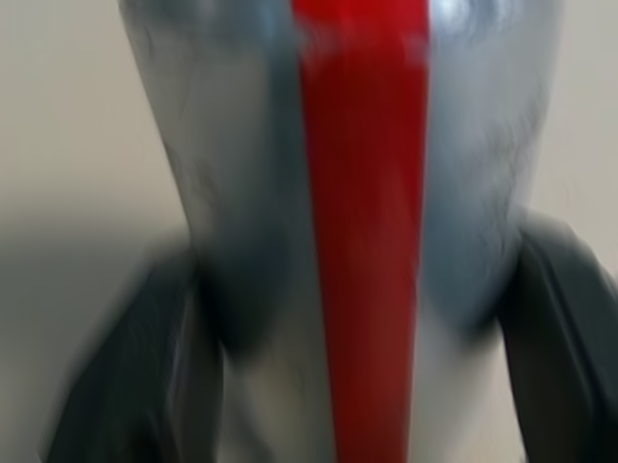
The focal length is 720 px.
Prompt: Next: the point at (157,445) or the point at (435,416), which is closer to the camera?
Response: the point at (157,445)

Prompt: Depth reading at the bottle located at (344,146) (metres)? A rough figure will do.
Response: 0.07 m

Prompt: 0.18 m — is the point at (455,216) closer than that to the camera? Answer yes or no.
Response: yes

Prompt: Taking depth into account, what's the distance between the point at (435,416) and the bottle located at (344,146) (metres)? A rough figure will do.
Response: 0.06 m

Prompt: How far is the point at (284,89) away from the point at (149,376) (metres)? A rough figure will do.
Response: 0.04 m

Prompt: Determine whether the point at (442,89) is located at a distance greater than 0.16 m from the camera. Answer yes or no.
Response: no

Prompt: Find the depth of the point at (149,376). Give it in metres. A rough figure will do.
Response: 0.08 m

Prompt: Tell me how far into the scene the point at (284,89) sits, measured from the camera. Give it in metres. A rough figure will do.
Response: 0.07 m

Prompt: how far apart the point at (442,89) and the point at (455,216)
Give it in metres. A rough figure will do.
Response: 0.02 m

